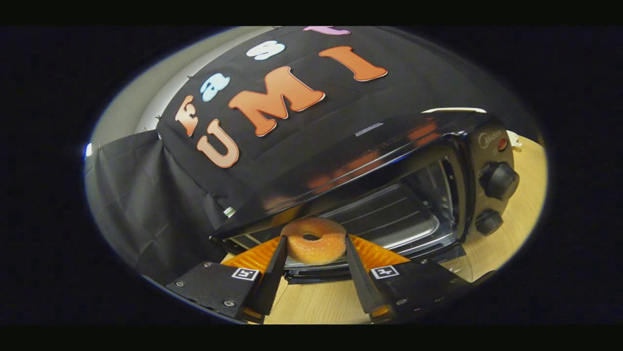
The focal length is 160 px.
**Depth check: which is nearer the camera, the point at (x=207, y=131) or the point at (x=416, y=108)?**
point at (x=416, y=108)

**From the camera, how far is the point at (x=287, y=85), in cm? Number only.**
63.3

**Which is further into the scene, the point at (x=341, y=79) or the point at (x=262, y=167)?**
point at (x=262, y=167)

